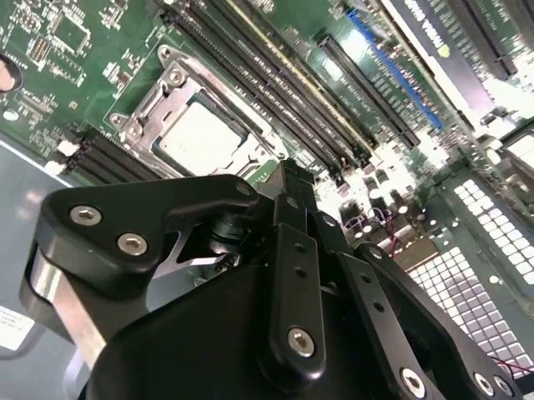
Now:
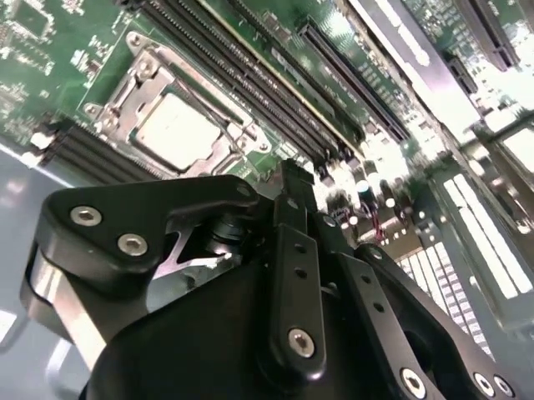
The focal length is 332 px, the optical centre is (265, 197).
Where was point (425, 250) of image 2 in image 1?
[440, 256]
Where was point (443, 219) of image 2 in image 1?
[455, 224]
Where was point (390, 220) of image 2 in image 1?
[404, 228]
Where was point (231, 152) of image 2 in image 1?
[250, 160]
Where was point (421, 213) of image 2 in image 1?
[432, 221]
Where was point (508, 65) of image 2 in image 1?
[509, 74]
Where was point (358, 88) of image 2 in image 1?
[373, 96]
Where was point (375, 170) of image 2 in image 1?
[387, 178]
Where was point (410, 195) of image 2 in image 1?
[421, 203]
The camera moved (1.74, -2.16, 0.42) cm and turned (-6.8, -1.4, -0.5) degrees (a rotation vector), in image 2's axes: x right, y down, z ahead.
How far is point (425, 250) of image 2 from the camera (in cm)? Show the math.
Match in image 1: (440, 256)
Lens distortion: small
Without the rotation = (440, 256) rotated by (6.8, 1.4, 0.5) degrees = (448, 218)
Shift in y = 218 − 250 = -32 px
Pixels from centre = 218 − 197 = 21 px
Depth = (focal length × move down − pixels from centre × move ahead) / shift = (332 × (-2.16) − 21 × 0.42) / (-32) = (-717.12 − 8.82) / (-32) = -725.94 / (-32) = 22.7 cm
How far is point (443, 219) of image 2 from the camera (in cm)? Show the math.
Match in image 1: (455, 224)
Lens distortion: small
Without the rotation = (455, 224) rotated by (6.8, 1.4, 0.5) degrees = (465, 186)
Shift in y = 186 − 219 = -33 px
Pixels from centre = 186 − 197 = -11 px
Depth = (focal length × move down − pixels from centre × move ahead) / shift = (332 × (-2.16) − (-11) × 0.42) / (-33) = (-717.12 − (-4.62)) / (-33) = -712.5 / (-33) = 21.6 cm
